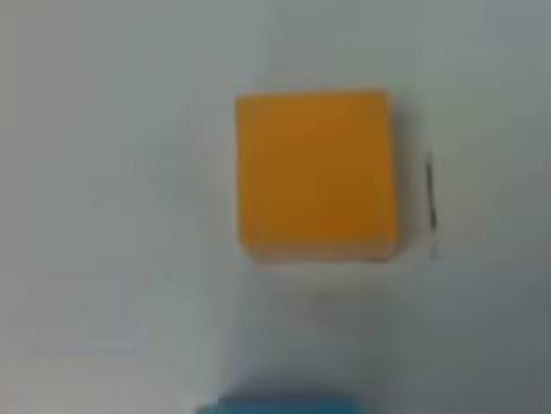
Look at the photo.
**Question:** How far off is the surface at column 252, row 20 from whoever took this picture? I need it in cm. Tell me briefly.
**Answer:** I'd say 32.4 cm.

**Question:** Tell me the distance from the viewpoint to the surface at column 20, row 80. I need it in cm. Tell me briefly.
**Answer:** Estimated at 32.4 cm.

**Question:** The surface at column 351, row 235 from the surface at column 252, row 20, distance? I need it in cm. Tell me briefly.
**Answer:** ~9.0 cm

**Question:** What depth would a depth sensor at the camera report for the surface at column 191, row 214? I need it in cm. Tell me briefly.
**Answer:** I'd estimate 31.1 cm.

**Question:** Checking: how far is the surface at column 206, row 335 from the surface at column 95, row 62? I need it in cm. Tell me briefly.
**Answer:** Just about 9.0 cm.

